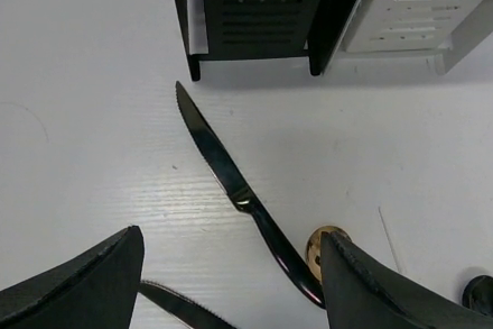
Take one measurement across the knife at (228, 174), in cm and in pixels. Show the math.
True size ~ 20.0 cm
Opposite edges: (177, 101), (320, 307)
Apparent size = sqrt((320 - 177)**2 + (307 - 101)**2) = 251 px
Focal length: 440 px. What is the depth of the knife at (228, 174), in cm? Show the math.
Depth = focal length * true size / apparent size = 440 * 20.0 / 251 = 35.1 cm
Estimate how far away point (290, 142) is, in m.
0.362
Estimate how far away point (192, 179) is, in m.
0.355
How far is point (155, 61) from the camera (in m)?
0.369
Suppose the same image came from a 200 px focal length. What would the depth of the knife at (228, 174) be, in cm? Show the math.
Depth = focal length * true size / apparent size = 200 * 20.0 / 251 = 15.9 cm
